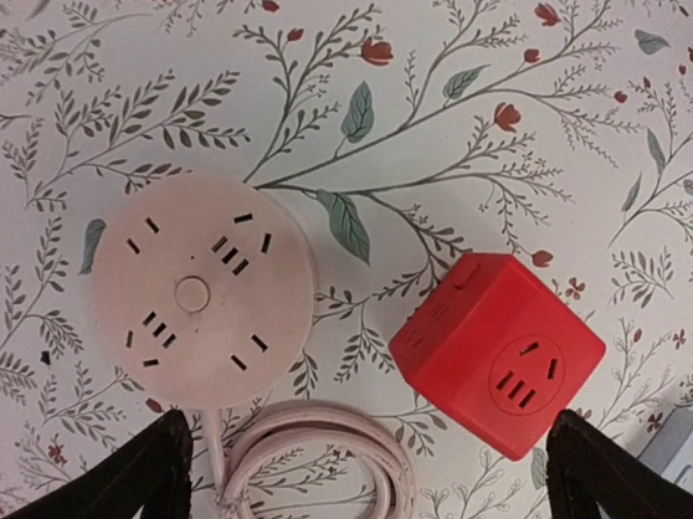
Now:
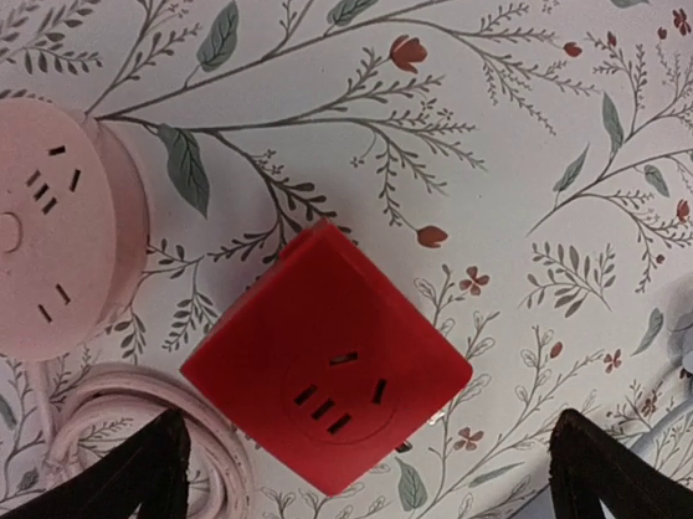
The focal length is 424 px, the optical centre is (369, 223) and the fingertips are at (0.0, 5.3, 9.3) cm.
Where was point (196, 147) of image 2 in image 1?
[353, 207]
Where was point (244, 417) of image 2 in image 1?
[462, 406]
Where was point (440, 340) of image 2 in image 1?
[583, 327]
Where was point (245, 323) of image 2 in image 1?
[458, 334]
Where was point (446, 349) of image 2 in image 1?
[590, 333]
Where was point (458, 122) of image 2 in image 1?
[550, 167]
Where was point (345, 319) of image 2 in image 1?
[528, 320]
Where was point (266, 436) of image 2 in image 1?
[477, 418]
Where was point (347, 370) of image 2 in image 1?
[532, 357]
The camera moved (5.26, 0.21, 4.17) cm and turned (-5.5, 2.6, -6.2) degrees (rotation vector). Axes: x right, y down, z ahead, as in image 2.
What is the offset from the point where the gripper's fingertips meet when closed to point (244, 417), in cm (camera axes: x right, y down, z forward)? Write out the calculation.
Same point in image 1: (462, 406)
Lens distortion: too large to triangulate
Depth ≈ 10.2 cm
Right of the camera ≈ -3.3 cm
Down from the camera ≈ 5.2 cm
From the fingertips = (right, down, depth) − fingertips = (-3.3, 5.2, 10.2) − (0.0, 5.3, 9.3) = (-3.3, -0.1, 0.9) cm
Between the fingers? maybe
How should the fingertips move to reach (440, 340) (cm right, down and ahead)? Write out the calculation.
Same point in image 1: (583, 327)
Lens distortion: too large to triangulate
Depth ≈ 10.9 cm
Right of the camera = (x − centre x) × depth ÷ focal length = (440 − 369) × 10.9 ÷ 424 = 1.8 cm
Down from the camera = (y − centre y) × depth ÷ focal length = (340 − 223) × 10.9 ÷ 424 = 3.0 cm
From the fingertips = (right, down, depth) − fingertips = (1.8, 3.0, 10.9) − (0.0, 5.3, 9.3) = (1.8, -2.3, 1.6) cm
Between the fingers? no
